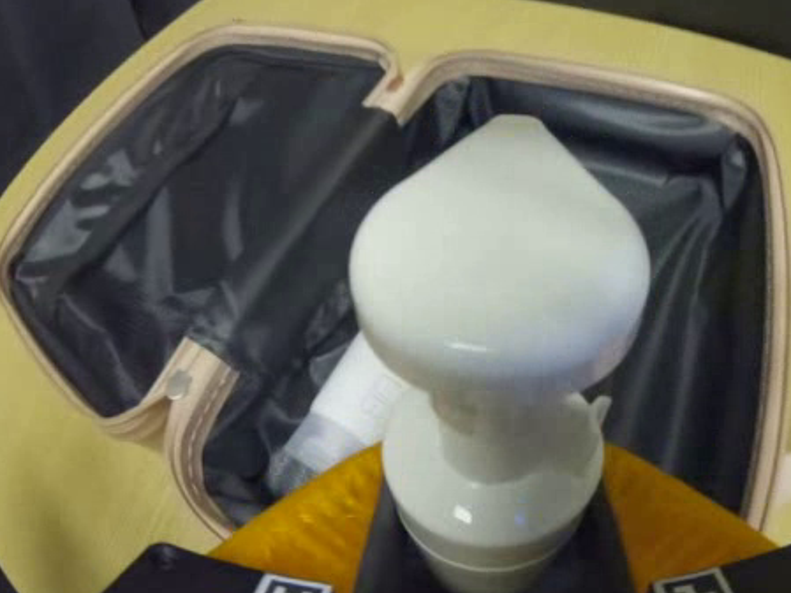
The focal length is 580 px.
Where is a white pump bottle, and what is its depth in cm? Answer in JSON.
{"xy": [495, 278], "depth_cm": 7.0}
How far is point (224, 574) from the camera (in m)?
0.069
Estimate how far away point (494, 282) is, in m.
0.070
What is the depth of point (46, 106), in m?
0.589
